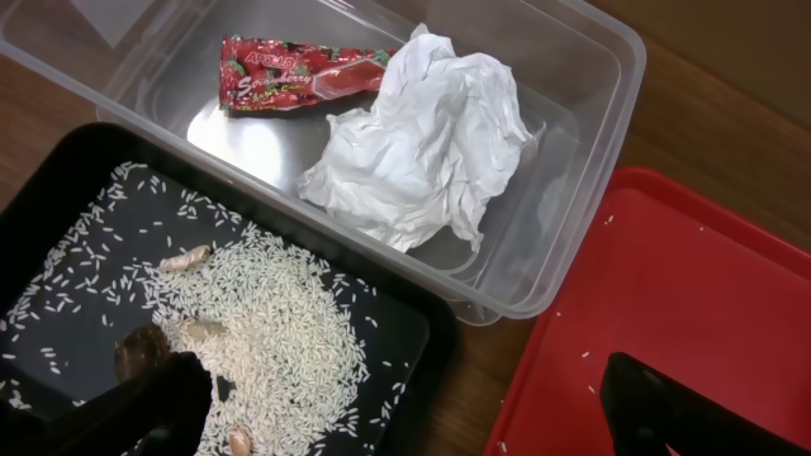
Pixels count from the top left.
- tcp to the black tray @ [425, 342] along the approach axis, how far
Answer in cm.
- 15.2 cm
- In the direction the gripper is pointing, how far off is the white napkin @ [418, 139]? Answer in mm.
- 194 mm
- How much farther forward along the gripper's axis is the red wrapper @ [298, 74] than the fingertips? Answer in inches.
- 9.9 in
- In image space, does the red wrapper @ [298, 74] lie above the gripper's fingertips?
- yes
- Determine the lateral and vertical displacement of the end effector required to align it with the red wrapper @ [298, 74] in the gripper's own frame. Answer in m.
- 0.079 m to the left and 0.042 m up
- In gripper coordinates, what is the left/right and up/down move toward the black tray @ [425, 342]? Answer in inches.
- 0.5 in to the right and 4.9 in down
